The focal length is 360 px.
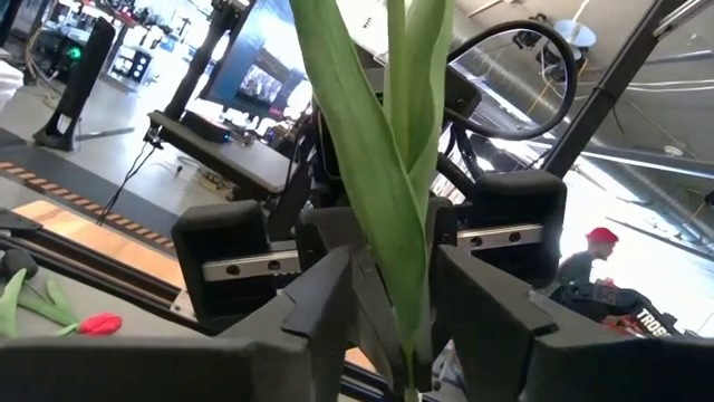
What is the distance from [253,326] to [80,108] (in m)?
3.403

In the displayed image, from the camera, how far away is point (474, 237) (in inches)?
7.13

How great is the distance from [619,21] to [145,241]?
3.695m

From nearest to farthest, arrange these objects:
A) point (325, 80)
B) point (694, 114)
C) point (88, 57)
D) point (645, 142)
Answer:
point (325, 80), point (88, 57), point (694, 114), point (645, 142)

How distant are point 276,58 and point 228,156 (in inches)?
16.32

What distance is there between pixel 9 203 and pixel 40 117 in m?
1.420

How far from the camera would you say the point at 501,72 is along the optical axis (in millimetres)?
4038

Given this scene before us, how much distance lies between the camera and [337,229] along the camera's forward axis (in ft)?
0.521

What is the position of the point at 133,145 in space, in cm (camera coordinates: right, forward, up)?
(-214.0, 338.5, 55.6)

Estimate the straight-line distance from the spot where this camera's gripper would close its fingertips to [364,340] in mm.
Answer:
36

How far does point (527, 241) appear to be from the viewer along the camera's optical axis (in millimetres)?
183

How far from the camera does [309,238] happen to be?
15.9cm

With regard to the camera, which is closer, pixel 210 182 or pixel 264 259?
pixel 264 259

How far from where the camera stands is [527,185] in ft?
0.568

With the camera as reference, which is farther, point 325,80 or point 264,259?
point 264,259

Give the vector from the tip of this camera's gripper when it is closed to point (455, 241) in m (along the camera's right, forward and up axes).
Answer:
(0.033, 0.053, 0.002)

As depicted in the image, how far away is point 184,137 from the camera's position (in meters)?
1.076

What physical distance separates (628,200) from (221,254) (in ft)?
18.148

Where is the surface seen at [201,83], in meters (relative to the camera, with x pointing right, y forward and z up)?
(-0.500, 1.133, 0.383)

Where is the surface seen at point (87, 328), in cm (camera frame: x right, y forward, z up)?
(-34.2, 44.9, -15.6)

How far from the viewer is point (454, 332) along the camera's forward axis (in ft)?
0.301

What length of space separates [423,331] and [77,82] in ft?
10.902

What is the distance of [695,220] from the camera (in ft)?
14.187

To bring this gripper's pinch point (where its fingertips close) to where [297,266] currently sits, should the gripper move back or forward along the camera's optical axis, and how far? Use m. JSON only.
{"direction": "forward", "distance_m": 0.072}

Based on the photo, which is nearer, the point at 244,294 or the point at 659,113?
the point at 244,294

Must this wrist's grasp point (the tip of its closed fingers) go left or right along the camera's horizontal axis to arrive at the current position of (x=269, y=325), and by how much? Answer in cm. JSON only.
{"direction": "left", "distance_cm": 2.5}

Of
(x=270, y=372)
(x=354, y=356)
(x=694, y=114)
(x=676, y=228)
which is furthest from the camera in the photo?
(x=676, y=228)
